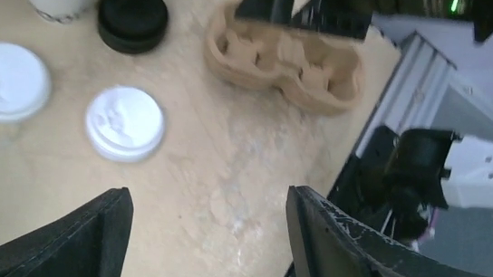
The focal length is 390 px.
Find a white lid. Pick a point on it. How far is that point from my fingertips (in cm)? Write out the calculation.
Where the fingertips would meet: pixel (210, 195), depth: about 14.8 cm
White lid: pixel (2, 75), depth: about 41.6 cm
Forward = object depth - fingertip depth = 41.6 - 14.8 = 26.8 cm
Right of the fingertips: about -23.8 cm
Down from the fingertips: about -8.3 cm
Distance = sqrt(forward^2 + right^2 + down^2) = sqrt(26.8^2 + (-23.8)^2 + (-8.3)^2) = 36.8 cm
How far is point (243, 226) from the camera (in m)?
0.483
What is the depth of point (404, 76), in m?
0.636
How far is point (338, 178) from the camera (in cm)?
54.8
